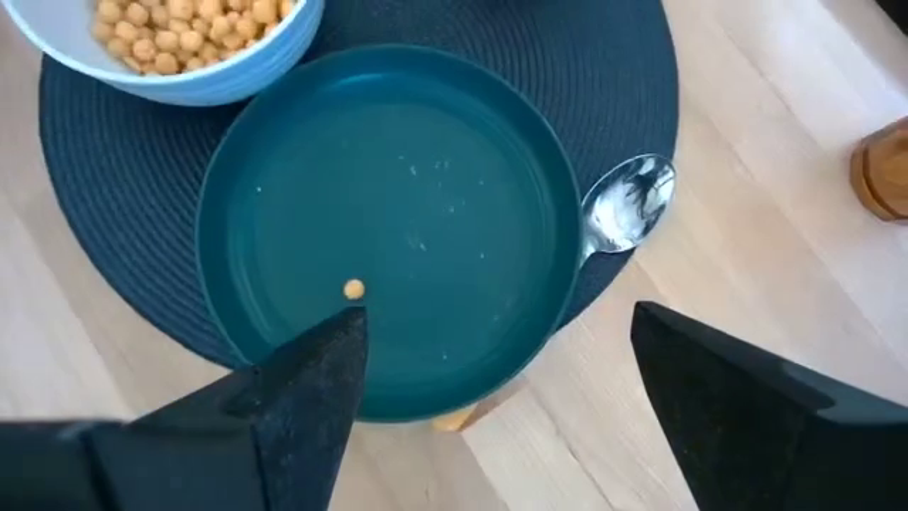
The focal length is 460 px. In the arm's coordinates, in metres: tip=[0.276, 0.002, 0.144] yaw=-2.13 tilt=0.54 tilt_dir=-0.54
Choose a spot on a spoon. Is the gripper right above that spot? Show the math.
Spoon: at (626, 203)
Where the gripper would land: (474, 335)
Error right in the image ≈ 0.086 m
Error up in the image ≈ 0.072 m
Image right, in the arm's axes = (cos(yaw), sin(yaw)) = (cos(-2.13), sin(-2.13)) = (-0.531, -0.848)
Image up, in the arm's axes = (-sin(yaw), cos(yaw)) = (0.848, -0.531)
Move = error right × image right + error up × image up = 0.086 × (-0.531, -0.848) + 0.072 × (0.848, -0.531) = (0.015, -0.111) m
New position = tip + move = (0.276, 0.002) + (0.015, -0.111) = (0.291, -0.109) m
Length of the move = √(0.015² + (-0.111)²) = 0.112 m
Lined up (within 0.02 m)? 0.112 ≥ 0.02, so no
